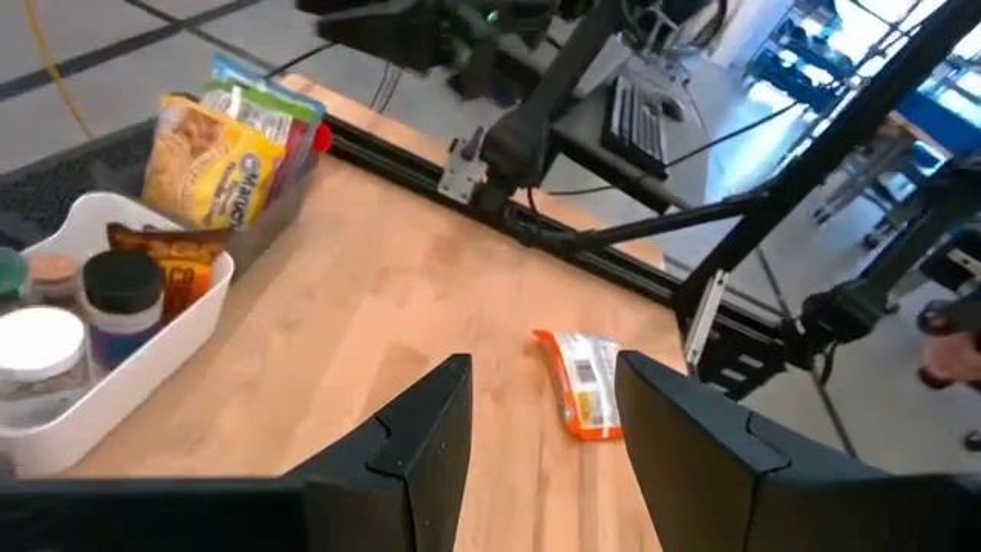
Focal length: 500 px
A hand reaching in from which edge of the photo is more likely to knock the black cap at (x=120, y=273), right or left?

left

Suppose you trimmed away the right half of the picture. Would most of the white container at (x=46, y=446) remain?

yes

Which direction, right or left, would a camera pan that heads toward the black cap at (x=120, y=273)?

left

